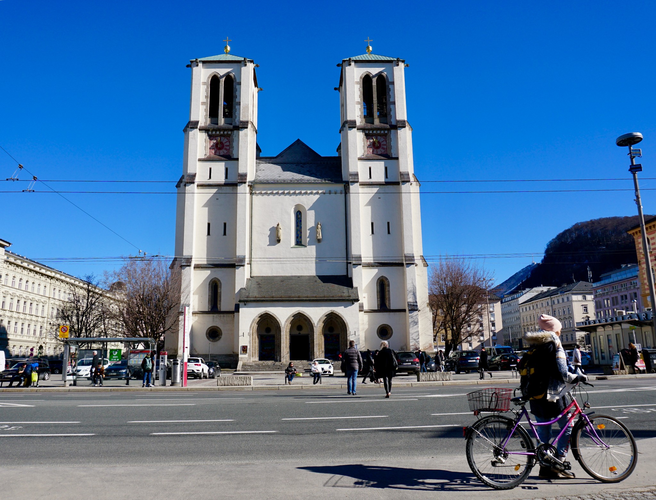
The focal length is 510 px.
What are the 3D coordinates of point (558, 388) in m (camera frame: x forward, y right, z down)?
(5.29, 2.38, 1.43)

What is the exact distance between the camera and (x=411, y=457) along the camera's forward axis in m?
6.56

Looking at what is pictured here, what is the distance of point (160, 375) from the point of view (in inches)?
944

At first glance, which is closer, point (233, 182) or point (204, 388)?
point (204, 388)

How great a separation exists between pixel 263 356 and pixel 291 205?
12510 mm

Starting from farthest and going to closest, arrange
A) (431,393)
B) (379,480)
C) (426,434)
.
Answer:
1. (431,393)
2. (426,434)
3. (379,480)

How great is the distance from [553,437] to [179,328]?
33.5m

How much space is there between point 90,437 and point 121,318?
1401 inches

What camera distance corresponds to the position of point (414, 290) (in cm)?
4003

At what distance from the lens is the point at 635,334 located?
2897 cm

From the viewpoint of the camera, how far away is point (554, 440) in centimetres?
525

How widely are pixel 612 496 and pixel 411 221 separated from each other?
37.0 meters

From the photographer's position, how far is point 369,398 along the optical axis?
46.2ft

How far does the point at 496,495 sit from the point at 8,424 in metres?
8.98

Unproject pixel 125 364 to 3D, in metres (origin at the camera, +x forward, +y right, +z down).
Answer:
(31.97, -12.65, 7.14)

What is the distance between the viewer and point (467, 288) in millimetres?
49344

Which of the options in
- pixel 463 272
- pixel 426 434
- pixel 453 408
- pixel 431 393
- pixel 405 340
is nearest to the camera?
pixel 426 434

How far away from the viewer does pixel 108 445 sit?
7.65 m

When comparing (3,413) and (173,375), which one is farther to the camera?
(173,375)

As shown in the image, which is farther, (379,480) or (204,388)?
(204,388)

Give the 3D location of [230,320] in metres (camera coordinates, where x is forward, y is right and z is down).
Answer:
(40.28, -7.71, 5.57)

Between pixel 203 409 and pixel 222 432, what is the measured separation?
3.48 meters

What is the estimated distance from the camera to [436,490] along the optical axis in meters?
5.06
